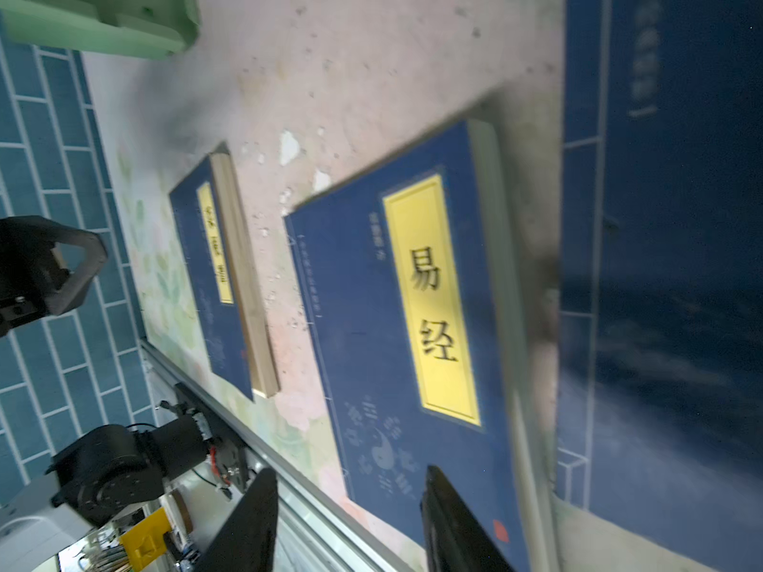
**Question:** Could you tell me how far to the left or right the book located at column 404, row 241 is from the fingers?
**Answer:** 2.8 cm to the right

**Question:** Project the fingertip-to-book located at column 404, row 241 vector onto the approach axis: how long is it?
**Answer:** approximately 7.1 cm

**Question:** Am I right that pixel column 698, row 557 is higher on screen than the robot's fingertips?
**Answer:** no

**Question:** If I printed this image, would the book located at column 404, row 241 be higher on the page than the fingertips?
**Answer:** yes

